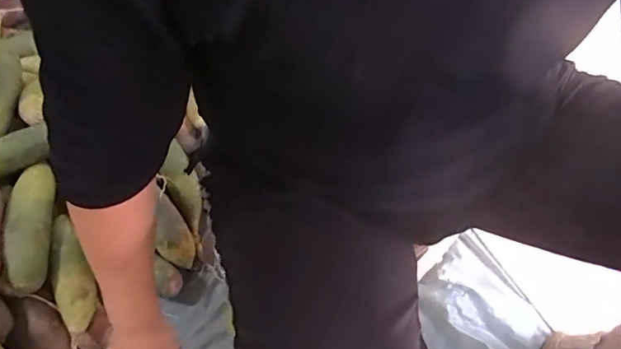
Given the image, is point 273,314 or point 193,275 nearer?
point 273,314

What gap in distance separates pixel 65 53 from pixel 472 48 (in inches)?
9.30

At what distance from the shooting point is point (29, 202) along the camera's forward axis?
26.41 inches

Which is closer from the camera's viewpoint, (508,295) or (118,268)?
(118,268)

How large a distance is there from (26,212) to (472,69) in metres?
0.635

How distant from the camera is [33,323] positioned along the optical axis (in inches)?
25.16

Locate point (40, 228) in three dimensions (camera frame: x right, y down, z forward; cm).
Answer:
(-37.0, 7.4, 63.7)

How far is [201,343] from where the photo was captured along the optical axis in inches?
26.79

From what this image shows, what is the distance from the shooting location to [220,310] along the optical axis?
705 mm

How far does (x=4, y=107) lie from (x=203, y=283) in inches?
16.93

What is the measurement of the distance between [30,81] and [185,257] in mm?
400

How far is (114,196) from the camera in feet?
1.201

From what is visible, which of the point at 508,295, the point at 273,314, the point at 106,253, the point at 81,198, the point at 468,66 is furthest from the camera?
the point at 508,295

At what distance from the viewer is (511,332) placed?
2.216 feet

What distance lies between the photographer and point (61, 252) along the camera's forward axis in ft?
2.176

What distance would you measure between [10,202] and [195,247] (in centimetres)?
26.7

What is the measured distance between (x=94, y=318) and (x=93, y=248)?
290mm

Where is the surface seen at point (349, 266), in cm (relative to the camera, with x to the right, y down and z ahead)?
(2.7, 6.4, 32.4)

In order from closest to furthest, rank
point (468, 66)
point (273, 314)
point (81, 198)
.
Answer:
point (468, 66)
point (273, 314)
point (81, 198)

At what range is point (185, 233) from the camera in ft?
2.344

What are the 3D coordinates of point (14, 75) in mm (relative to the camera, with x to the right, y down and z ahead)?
(-489, -163, 780)

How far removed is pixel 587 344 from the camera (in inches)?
23.55
